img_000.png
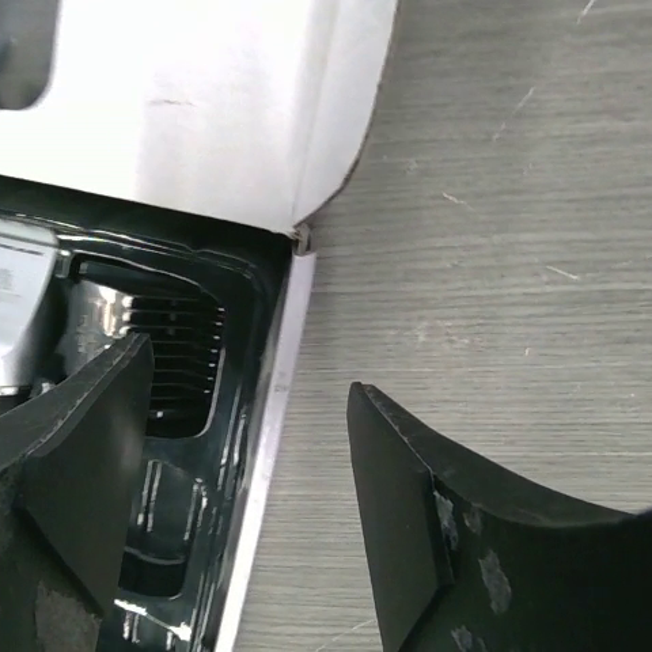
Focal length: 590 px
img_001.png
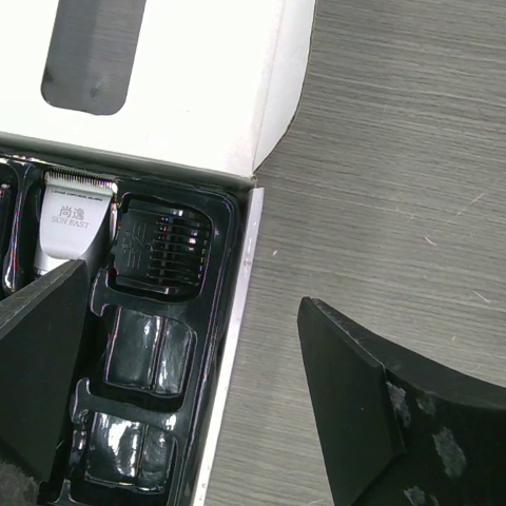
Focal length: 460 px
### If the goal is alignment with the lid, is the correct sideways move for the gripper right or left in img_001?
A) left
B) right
A

